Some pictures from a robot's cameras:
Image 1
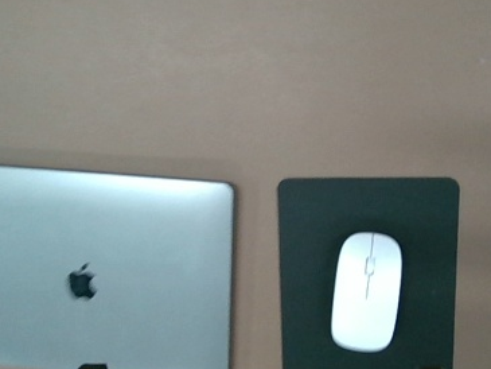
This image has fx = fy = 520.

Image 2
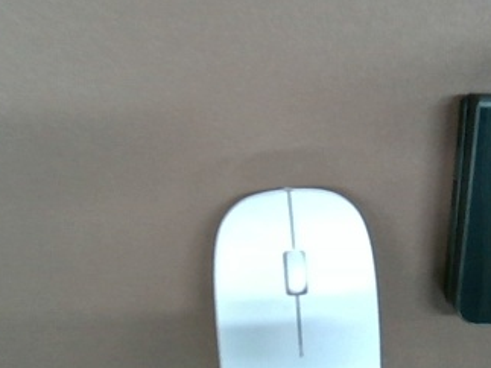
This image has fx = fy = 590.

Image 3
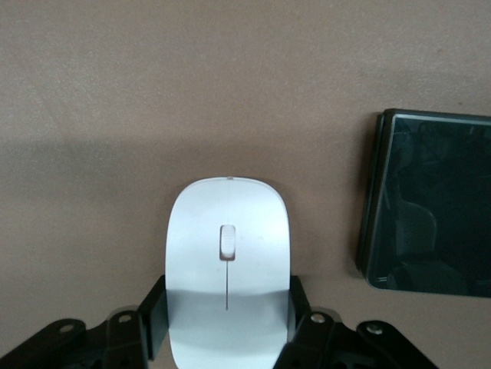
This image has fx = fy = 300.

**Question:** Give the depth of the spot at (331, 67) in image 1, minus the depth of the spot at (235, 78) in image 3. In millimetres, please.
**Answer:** 320 millimeters

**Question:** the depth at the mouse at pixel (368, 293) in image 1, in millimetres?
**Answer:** 459 millimeters

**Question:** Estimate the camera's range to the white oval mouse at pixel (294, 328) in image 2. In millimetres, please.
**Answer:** 201 millimeters

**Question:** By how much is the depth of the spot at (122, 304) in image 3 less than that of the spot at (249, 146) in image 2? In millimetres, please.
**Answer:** 52 millimeters

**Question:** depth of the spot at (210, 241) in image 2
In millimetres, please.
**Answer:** 220 millimeters

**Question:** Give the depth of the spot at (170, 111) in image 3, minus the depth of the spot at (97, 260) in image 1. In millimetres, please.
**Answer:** -384 millimeters

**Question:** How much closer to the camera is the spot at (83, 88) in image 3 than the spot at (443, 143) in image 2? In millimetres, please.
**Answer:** 73 millimeters

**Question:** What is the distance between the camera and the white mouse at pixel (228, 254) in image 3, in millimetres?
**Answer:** 137 millimeters

